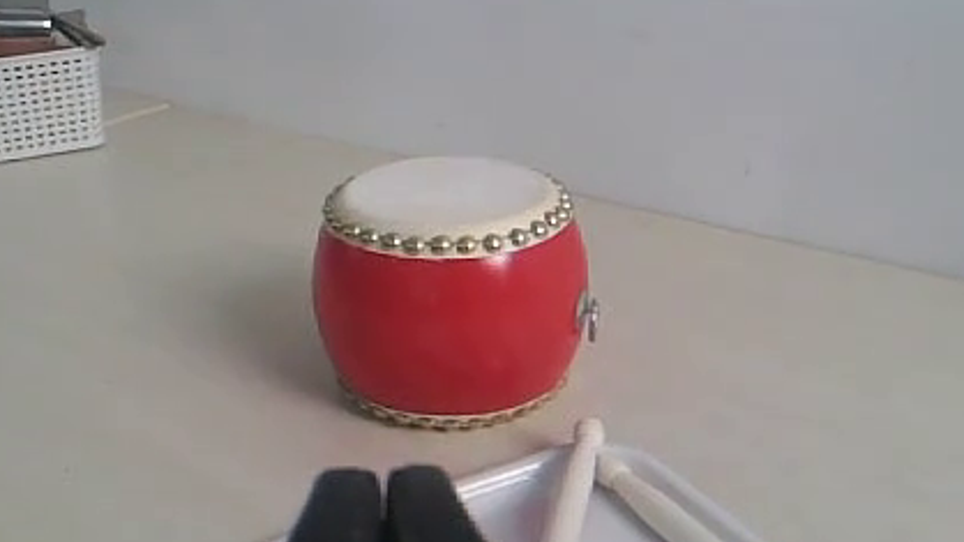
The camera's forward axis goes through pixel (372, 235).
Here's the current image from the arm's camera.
- Tell me the coordinates of the drum in the camera's frame of reference, where the axes are x right, y up, z forward, in m.
= (0.038, -0.034, 0.517)
